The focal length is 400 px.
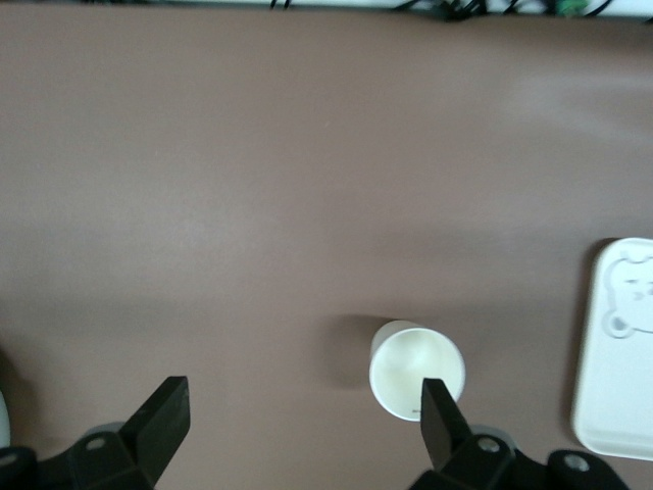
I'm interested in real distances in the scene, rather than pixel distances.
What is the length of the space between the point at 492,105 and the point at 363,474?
1.320 ft

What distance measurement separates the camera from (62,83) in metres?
0.400

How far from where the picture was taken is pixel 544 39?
15.61 inches

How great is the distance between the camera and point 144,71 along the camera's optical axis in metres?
0.399

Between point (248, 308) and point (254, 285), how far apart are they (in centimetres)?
2.5

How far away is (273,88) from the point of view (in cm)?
39.9

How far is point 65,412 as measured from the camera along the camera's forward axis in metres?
0.410

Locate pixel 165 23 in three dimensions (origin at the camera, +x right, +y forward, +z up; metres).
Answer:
(-0.166, 0.397, 0.228)

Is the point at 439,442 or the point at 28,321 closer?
the point at 439,442

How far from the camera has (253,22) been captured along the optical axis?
1.303 ft

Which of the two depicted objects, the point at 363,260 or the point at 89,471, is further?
the point at 363,260

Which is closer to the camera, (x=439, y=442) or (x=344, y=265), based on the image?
(x=439, y=442)

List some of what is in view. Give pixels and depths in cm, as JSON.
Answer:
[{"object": "standing cup", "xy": [417, 370], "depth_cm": 39.8}]

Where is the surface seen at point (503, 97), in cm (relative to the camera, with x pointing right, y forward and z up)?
(17.6, 39.8, 15.4)

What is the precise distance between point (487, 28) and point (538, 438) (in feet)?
1.395

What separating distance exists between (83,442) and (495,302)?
382mm

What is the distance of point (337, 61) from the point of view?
398 millimetres

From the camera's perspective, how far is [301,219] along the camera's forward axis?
40.3 cm
